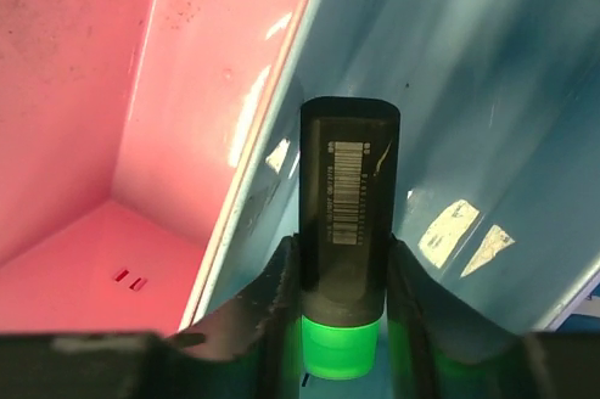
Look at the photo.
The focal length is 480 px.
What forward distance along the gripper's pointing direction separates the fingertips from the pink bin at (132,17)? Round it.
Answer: around 6 cm
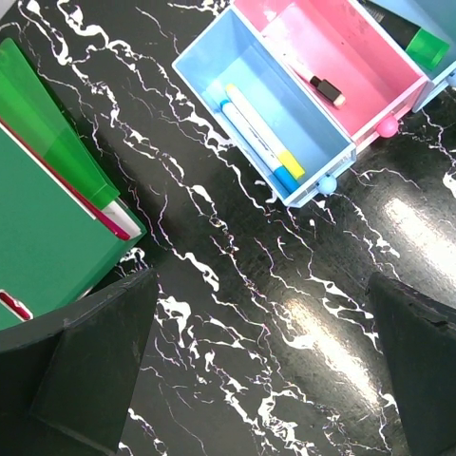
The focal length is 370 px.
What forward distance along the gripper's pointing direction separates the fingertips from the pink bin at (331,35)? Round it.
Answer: around 31 cm
